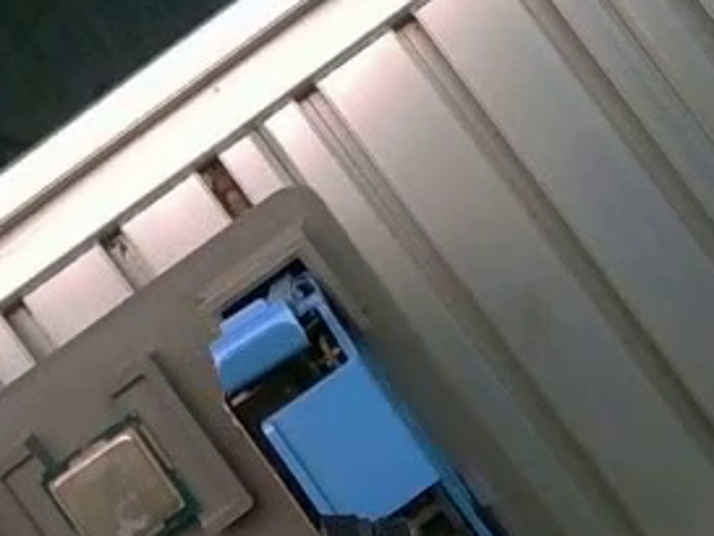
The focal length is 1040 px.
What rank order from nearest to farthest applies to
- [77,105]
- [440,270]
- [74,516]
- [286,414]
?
[286,414]
[74,516]
[440,270]
[77,105]

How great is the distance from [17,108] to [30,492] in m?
0.92

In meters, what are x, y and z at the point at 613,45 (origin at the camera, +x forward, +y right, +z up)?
(0.344, 0.085, 0.075)

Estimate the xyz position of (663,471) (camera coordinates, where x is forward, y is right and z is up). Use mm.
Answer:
(355, 101, -67)

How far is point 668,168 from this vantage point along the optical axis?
349 millimetres

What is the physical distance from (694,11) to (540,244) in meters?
0.09

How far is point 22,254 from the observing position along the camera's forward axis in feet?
1.12

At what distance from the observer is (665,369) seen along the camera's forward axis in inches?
13.94

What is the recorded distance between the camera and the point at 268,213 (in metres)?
0.34

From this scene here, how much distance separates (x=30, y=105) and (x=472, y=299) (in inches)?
36.58

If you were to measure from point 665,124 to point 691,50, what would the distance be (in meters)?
0.03

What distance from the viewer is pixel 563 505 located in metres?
0.35

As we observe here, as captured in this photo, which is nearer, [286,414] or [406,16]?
[286,414]

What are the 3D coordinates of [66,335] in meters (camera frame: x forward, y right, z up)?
(0.340, -0.096, -0.022)

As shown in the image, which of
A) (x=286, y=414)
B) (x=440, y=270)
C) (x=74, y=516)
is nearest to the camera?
(x=286, y=414)

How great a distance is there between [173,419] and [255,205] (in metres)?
0.07

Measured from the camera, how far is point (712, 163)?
349 millimetres

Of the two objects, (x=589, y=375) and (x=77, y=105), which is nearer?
(x=589, y=375)

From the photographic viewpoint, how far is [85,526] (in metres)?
0.33

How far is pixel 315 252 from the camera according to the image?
0.33 m

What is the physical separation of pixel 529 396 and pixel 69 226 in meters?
0.16

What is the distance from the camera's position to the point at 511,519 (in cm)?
34.9
